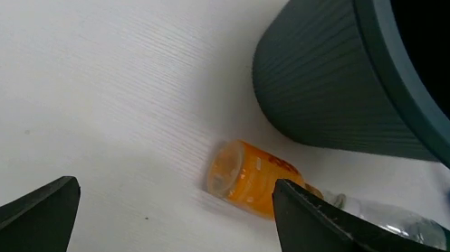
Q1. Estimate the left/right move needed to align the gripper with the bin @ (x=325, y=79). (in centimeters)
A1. 9.4 centimeters right

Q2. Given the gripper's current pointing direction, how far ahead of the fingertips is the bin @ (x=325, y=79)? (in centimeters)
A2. 9.7 centimeters

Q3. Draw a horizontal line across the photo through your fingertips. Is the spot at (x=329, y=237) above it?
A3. no

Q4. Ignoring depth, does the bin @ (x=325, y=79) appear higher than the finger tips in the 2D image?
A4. yes

